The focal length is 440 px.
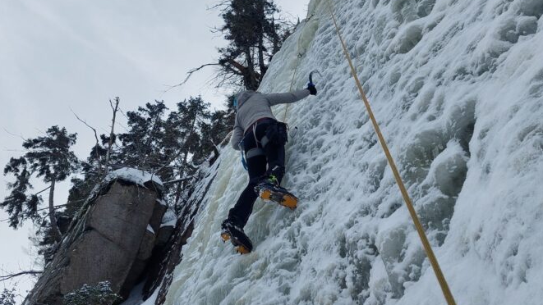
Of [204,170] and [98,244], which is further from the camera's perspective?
[204,170]

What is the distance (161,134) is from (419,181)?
54.8 ft

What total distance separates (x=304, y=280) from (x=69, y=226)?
9437mm

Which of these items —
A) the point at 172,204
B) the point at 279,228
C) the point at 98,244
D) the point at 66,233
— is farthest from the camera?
the point at 172,204

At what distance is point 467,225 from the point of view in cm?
222

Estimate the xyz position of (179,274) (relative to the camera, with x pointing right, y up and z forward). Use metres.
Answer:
(-1.28, -1.69, 6.10)

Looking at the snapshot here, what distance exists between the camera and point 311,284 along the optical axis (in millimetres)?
3155

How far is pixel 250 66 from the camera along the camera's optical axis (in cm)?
1486

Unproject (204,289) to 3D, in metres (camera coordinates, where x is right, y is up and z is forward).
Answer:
(-0.70, -1.44, 4.63)

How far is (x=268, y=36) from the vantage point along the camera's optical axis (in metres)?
15.4

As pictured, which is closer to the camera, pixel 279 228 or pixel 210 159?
pixel 279 228

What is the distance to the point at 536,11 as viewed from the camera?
2726 mm

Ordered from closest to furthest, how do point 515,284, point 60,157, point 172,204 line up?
point 515,284 → point 172,204 → point 60,157

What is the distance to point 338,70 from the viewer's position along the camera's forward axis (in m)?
5.53

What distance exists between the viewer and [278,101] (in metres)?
5.40

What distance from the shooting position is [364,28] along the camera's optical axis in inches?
213

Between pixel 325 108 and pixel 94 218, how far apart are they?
6.35 m

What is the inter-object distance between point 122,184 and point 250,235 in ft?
21.1

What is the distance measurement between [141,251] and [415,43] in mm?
7586

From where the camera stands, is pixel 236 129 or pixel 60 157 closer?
pixel 236 129

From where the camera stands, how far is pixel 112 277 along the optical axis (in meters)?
8.90

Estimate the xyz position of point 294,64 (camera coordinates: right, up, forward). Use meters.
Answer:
(0.40, 1.56, 7.73)

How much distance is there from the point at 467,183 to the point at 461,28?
61.5 inches
